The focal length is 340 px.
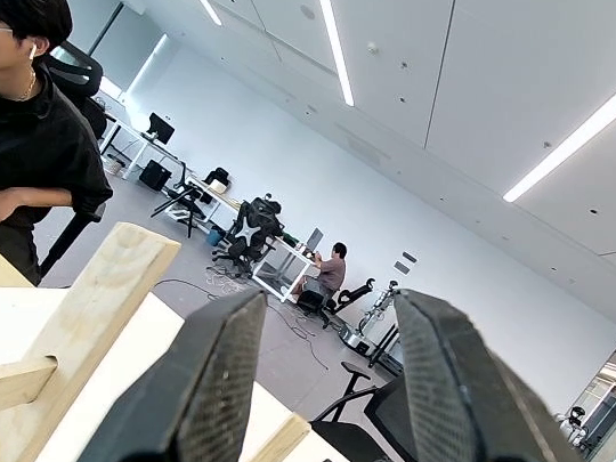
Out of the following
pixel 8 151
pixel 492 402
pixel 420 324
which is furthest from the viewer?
pixel 8 151

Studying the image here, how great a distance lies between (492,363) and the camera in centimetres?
5.9

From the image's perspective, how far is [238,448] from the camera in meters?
0.07

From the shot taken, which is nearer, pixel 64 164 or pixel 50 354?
pixel 50 354

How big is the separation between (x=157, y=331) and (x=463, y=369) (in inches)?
27.66

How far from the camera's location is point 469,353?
0.200 ft

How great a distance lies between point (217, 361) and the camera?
6.5 centimetres

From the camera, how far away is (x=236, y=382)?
0.07 metres

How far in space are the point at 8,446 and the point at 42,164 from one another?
0.98 m

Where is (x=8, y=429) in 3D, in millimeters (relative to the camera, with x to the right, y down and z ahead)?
(-177, 117, 199)

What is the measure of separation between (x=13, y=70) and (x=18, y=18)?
0.434 feet

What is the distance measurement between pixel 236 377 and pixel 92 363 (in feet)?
0.59

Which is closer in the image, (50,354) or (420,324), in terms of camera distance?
(420,324)

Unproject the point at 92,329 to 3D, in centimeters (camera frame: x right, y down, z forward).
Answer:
(-12.6, 5.8, 20.4)

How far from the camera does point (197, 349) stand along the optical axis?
0.213 feet

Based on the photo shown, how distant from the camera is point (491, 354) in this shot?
0.201ft

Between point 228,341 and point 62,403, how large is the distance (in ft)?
0.66

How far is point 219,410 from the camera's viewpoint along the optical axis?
0.07 metres

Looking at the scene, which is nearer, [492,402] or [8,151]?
[492,402]

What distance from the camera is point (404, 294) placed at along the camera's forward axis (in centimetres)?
8.5

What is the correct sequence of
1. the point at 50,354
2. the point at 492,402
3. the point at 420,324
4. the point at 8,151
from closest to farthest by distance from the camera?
the point at 492,402 < the point at 420,324 < the point at 50,354 < the point at 8,151

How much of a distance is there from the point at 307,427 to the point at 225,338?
0.913 feet

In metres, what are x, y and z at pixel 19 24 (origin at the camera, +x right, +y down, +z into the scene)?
(-0.625, -0.446, 0.820)
